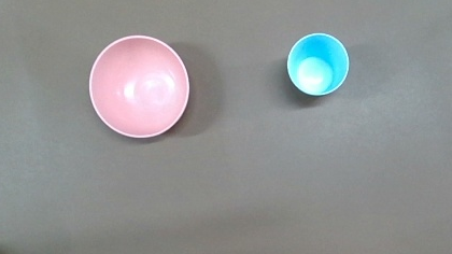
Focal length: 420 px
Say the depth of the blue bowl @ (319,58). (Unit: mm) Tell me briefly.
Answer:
589 millimetres, roughly.
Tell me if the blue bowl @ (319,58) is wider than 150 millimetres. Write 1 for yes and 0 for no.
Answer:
0
